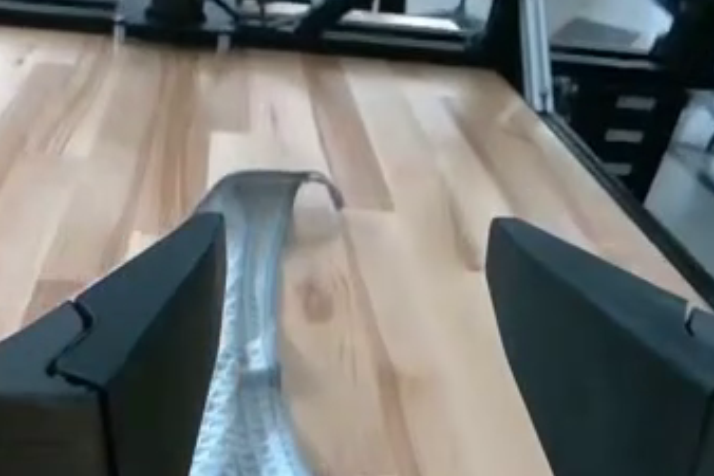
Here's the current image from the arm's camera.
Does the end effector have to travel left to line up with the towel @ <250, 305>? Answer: Yes.
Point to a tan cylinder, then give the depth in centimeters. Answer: Not in frame.
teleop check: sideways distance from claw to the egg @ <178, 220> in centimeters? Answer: No egg visible.
